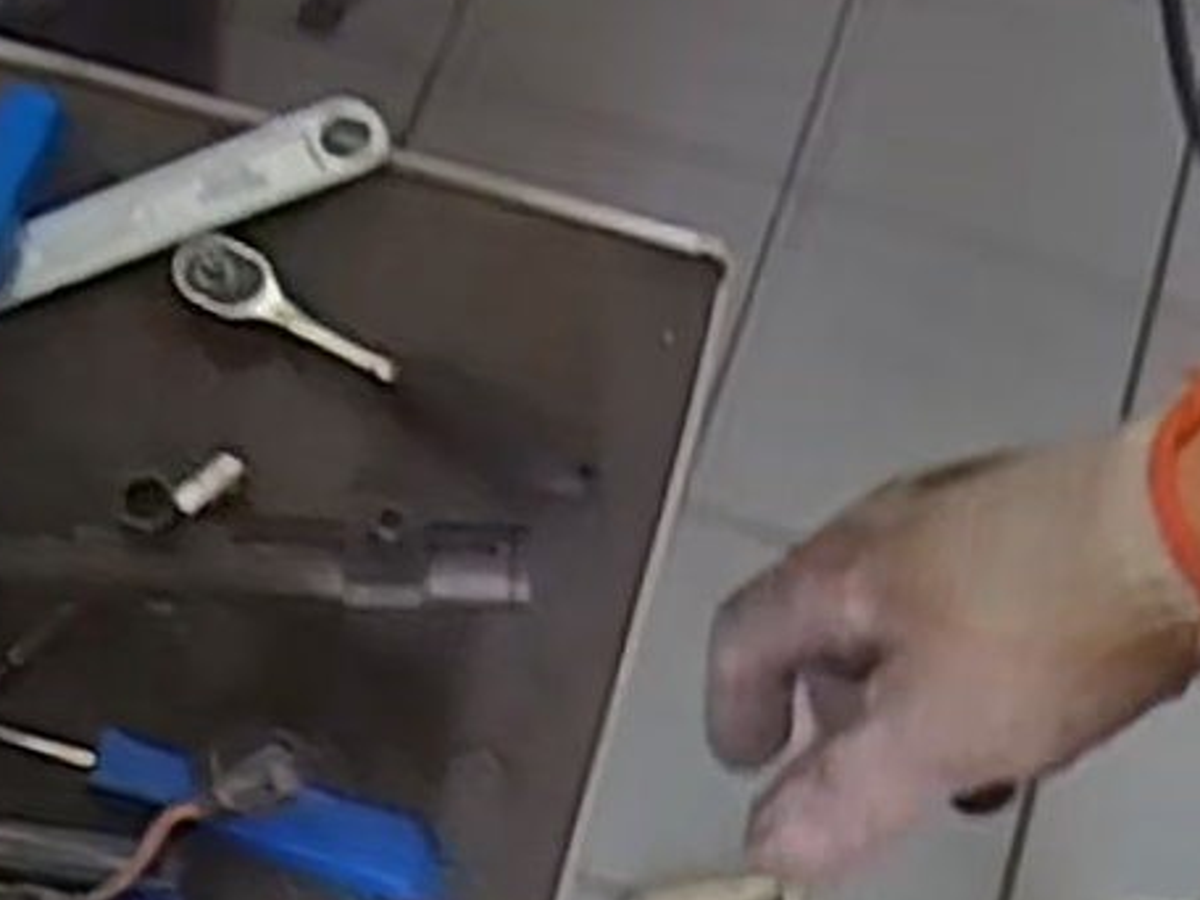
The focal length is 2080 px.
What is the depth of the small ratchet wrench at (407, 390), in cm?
63.1
